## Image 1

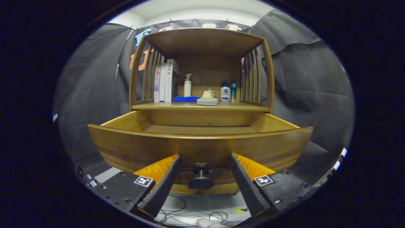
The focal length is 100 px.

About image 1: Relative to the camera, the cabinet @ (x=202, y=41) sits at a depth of 38.9 centimetres.
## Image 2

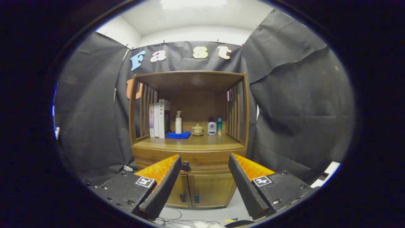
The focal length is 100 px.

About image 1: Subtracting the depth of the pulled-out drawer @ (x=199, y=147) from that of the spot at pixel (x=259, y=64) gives 24.5 centimetres.
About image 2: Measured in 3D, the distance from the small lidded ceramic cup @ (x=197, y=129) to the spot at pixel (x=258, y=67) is 96.3 centimetres.
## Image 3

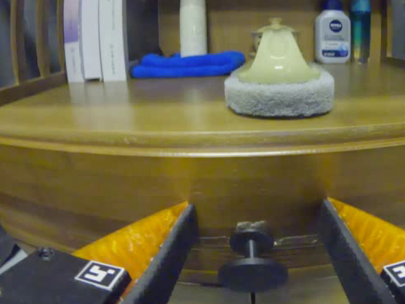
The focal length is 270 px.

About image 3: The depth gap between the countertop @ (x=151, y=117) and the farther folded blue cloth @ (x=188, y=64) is 15.2 centimetres.
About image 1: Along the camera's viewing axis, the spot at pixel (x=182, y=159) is 13.9 centimetres out.
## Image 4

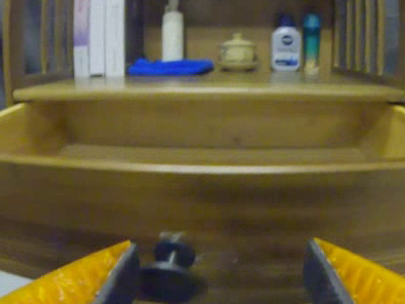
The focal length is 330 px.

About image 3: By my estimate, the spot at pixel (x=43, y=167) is 16.2 centimetres from the camera.
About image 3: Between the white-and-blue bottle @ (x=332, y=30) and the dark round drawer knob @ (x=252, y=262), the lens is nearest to the dark round drawer knob.
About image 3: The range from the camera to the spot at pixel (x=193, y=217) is 14.7 centimetres.
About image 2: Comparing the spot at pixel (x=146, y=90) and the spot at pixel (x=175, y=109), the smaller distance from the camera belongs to the spot at pixel (x=146, y=90).
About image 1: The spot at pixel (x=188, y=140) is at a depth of 13.2 centimetres.
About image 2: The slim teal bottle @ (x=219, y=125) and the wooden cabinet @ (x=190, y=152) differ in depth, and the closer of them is the wooden cabinet.
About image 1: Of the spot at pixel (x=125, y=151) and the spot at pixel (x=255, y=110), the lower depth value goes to the spot at pixel (x=125, y=151).
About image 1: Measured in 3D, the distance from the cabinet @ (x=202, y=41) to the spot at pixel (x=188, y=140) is 54.5 centimetres.
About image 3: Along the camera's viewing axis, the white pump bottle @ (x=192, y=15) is 37.5 centimetres out.
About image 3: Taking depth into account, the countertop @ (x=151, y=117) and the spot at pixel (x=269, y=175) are 8.6 centimetres apart.
